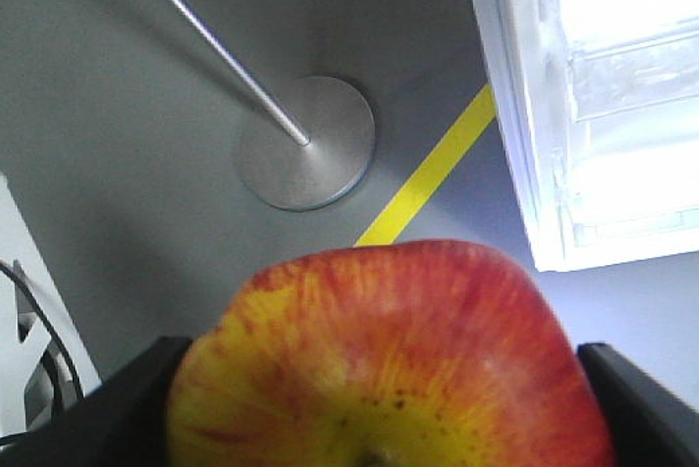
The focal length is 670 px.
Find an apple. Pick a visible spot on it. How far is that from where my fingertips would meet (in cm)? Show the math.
Where the fingertips would meet: pixel (393, 390), depth ≈ 12.0 cm
Apple: pixel (385, 405), depth ≈ 9.3 cm
Forward = object depth - fingertip depth = 9.3 - 12.0 = -2.7 cm
Right of the fingertips ≈ -0.1 cm
Down from the fingertips ≈ -0.5 cm
Total distance = sqrt(forward^2 + right^2 + down^2) = sqrt((-2.7)^2 + (-0.1)^2 + (-0.5)^2) = 2.7 cm
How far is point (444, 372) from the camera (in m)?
0.094
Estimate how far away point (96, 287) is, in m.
1.281
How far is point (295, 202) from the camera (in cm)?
121.1
